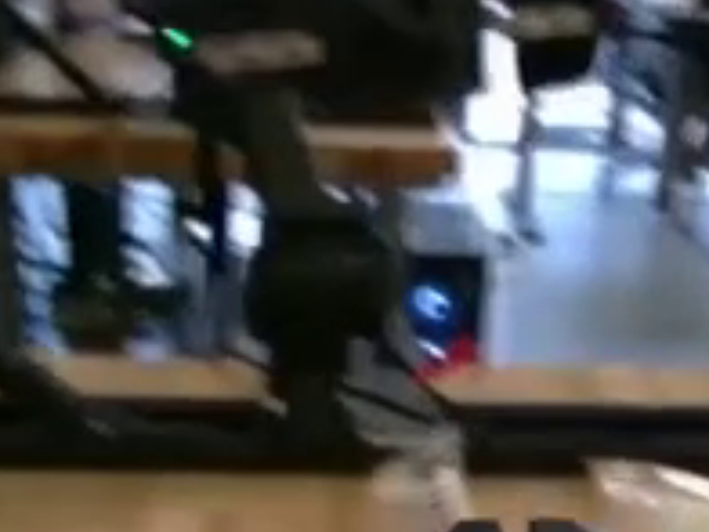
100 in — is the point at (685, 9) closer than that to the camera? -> No
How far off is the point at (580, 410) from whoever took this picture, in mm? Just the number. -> 766
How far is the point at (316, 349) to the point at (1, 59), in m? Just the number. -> 1.425
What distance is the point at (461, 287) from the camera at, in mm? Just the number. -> 2391
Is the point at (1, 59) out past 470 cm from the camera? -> No
